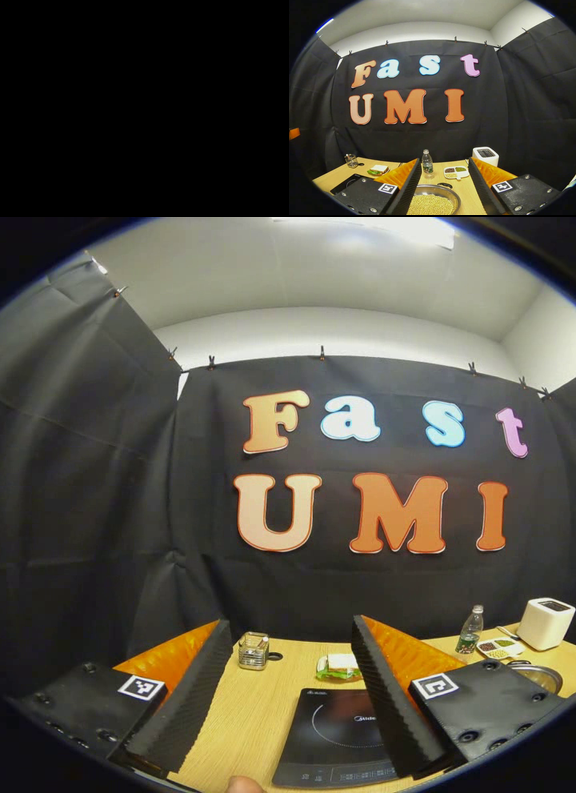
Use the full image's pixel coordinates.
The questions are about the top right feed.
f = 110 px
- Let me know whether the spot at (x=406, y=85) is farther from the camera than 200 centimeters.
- no
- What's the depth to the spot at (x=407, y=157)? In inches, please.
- around 30.4 inches
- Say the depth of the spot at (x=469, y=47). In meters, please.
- around 0.890 meters
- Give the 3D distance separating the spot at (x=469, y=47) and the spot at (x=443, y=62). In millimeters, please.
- around 331 millimeters
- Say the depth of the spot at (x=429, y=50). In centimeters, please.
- around 88.0 centimeters
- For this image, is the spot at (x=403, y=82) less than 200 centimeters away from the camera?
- yes
